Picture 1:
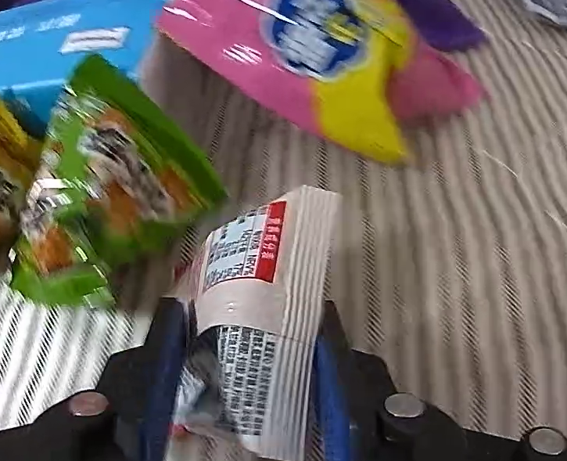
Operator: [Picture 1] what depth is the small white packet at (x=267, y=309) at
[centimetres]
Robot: 10.3 cm.
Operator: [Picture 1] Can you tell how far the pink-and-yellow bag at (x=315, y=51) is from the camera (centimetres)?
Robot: 16.0 cm.
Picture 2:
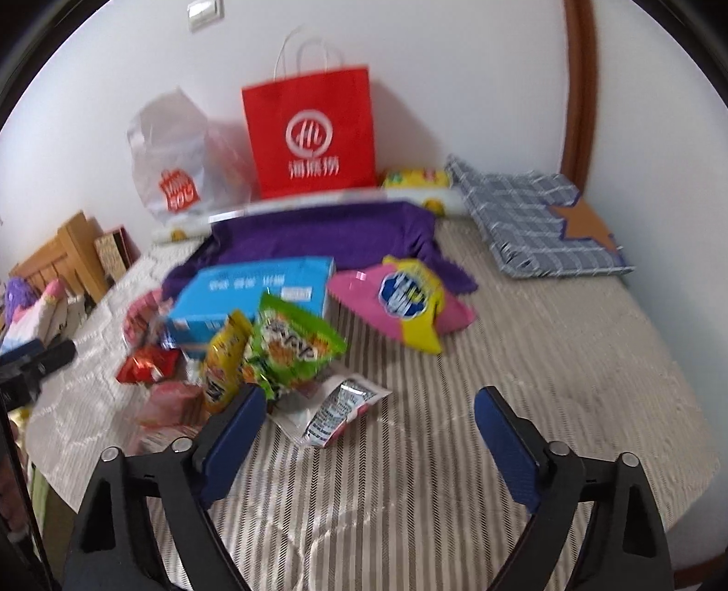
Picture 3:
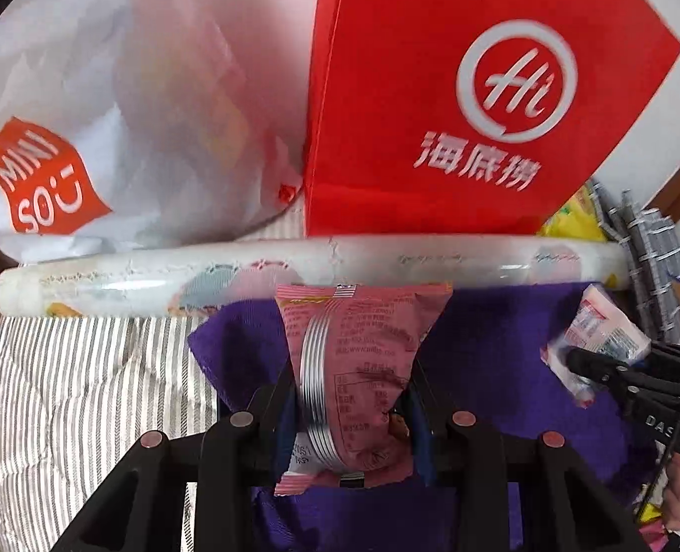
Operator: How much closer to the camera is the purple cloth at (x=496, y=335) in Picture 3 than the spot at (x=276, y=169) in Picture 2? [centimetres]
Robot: 28.0 cm.
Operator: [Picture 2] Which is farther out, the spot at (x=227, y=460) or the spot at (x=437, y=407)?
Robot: The spot at (x=437, y=407).
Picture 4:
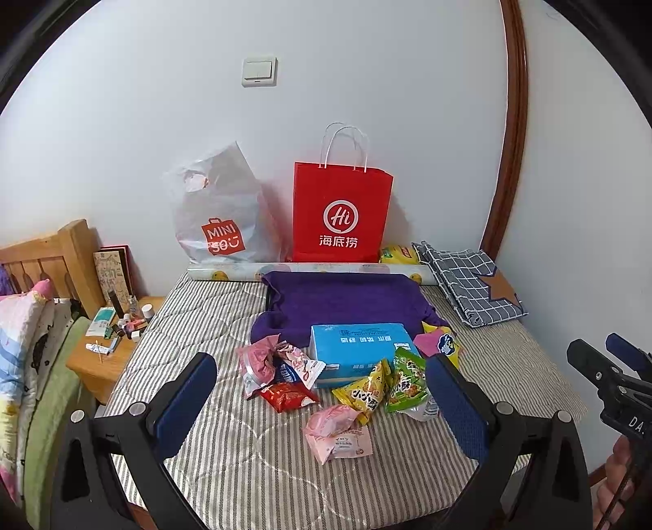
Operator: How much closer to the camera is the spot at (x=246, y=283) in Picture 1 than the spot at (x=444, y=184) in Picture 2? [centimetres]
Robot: 40.4 cm.
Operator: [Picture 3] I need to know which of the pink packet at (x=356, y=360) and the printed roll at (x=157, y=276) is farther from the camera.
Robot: The printed roll.
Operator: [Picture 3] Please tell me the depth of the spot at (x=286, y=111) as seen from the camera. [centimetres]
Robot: 24.4 cm.
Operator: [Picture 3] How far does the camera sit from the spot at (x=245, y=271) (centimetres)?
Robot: 16.1 cm.
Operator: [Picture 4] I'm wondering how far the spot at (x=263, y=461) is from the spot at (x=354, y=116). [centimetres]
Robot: 73.4 cm.
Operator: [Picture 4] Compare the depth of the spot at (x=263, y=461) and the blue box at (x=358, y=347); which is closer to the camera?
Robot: The spot at (x=263, y=461).
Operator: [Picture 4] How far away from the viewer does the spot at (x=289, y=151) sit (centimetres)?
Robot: 58.7 cm.
